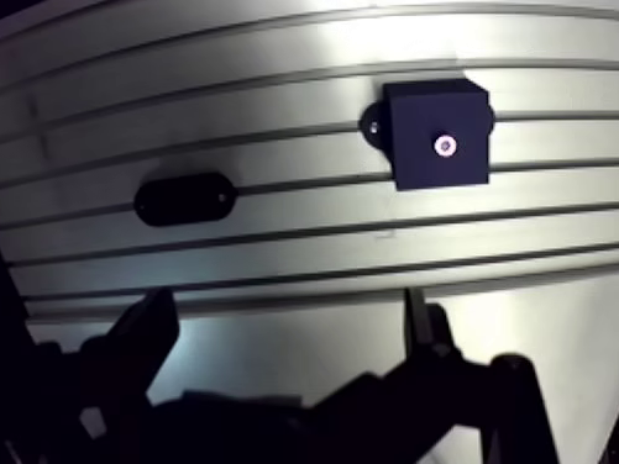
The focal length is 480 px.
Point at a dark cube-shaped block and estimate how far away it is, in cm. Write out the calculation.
Location: (439, 109)
Edges: (391, 137), (491, 128)
Apparent size = sqrt((491 - 391)**2 + (137 - 128)**2) = 100 px
Actual size ~ 7.7 cm
Depth = focal length * actual size / apparent size = 480 * 7.7 / 100 = 37.0 cm
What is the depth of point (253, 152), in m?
0.415
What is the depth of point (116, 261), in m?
0.458
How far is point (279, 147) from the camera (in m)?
0.415
